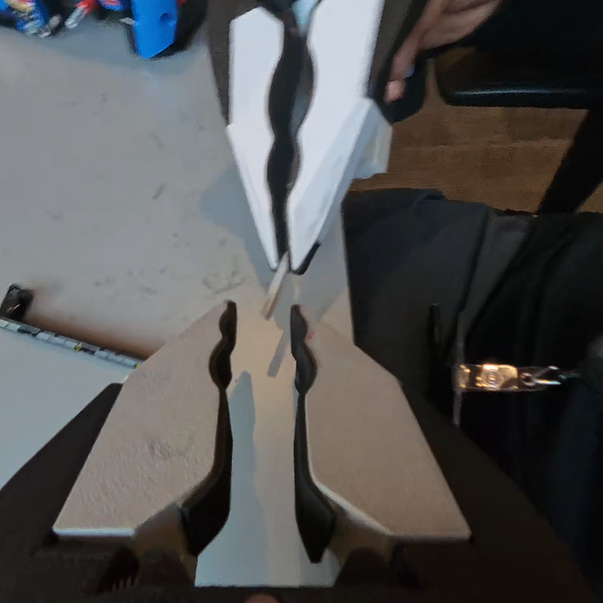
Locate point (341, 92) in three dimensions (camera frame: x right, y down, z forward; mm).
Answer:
(13, -72, 150)

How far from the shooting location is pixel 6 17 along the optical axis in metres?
0.28

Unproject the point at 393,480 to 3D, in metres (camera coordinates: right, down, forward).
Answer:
(0.016, 0.033, 0.071)

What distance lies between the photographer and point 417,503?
67 millimetres

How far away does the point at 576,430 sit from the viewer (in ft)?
0.59

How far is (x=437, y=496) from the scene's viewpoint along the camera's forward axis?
0.07 metres

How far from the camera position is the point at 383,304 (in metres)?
0.28

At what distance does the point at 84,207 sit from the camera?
0.739 feet

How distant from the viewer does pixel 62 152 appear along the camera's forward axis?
241mm

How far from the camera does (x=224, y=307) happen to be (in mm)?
125

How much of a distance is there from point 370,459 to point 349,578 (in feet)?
0.08

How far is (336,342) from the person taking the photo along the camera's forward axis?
0.362 feet

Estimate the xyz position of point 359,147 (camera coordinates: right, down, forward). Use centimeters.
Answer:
(2.0, -5.5, 15.6)
